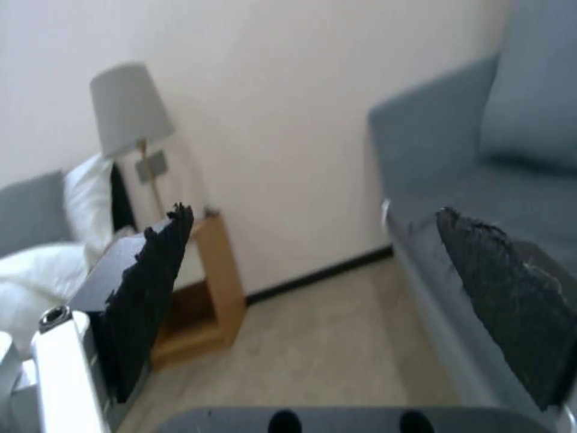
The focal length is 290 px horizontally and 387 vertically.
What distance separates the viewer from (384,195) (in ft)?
4.380

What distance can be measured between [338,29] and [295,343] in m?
1.076

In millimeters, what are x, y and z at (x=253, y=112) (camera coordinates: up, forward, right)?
(400, 1476, -179)

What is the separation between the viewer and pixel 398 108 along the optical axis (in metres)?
1.257

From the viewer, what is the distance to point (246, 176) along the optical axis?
153.9 centimetres

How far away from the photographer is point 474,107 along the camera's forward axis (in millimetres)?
1167

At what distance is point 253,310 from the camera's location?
1.591m

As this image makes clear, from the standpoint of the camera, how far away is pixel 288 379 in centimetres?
103.6

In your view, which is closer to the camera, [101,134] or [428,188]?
[428,188]

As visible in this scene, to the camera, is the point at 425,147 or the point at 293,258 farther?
the point at 293,258

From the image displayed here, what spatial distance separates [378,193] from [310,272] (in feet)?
1.540

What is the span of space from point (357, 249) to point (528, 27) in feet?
3.047

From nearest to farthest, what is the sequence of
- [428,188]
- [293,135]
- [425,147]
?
[428,188]
[425,147]
[293,135]

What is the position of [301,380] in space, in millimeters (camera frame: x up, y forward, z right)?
(-422, 1007, 42)

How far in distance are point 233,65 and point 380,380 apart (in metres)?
1.226

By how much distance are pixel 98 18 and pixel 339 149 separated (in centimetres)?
132.2

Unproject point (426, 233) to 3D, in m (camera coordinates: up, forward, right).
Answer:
(-0.029, 0.767, 0.361)

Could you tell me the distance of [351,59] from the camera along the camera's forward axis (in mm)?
1372

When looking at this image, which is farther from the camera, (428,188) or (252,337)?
(252,337)

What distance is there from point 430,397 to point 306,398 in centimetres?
36.4

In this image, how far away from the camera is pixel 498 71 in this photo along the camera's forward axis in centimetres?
106.7

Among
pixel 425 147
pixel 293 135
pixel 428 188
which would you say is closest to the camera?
pixel 428 188

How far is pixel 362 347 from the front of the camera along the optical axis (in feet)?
3.397
